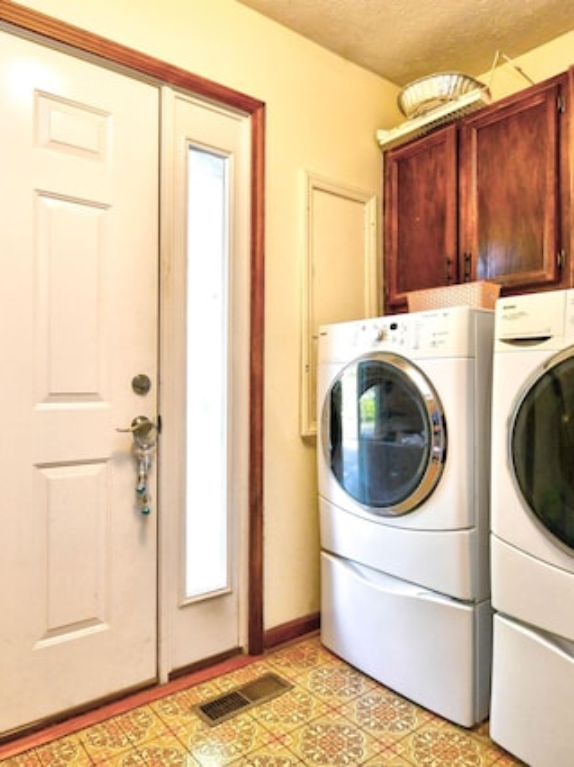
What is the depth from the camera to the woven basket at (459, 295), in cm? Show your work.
Edge pixels: (406, 297), (500, 294)
Physical size across the line of sight: about 32.6 cm
Apparent size = sqrt((500 - 406)^2 + (297 - 294)^2) = 94 px
Focal length: about 520 px
Distance from the camera = focal length * physical size / apparent size = 520 * 32.6 / 94 = 180.3 cm
